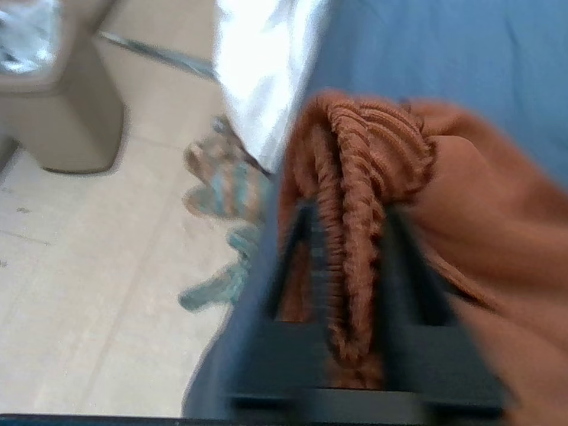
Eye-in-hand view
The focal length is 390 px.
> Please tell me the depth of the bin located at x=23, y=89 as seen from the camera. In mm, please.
749 mm
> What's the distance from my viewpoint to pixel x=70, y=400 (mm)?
749 mm
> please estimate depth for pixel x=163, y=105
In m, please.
1.067 m
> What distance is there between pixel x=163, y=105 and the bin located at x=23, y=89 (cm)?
36.0 cm
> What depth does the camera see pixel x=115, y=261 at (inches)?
34.2 in
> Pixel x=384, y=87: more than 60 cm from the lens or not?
no
